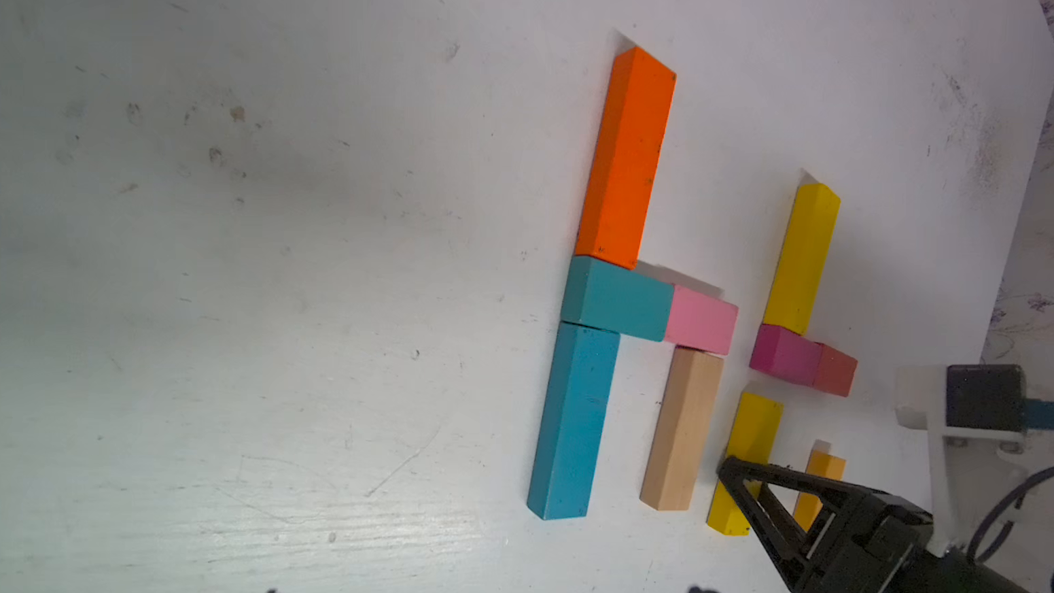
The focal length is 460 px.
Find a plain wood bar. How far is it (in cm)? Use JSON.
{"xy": [681, 429], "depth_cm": 26.3}
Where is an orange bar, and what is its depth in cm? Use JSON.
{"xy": [624, 160], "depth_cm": 21.1}
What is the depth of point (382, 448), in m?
0.19
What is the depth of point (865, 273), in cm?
37.1
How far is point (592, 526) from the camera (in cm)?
25.7
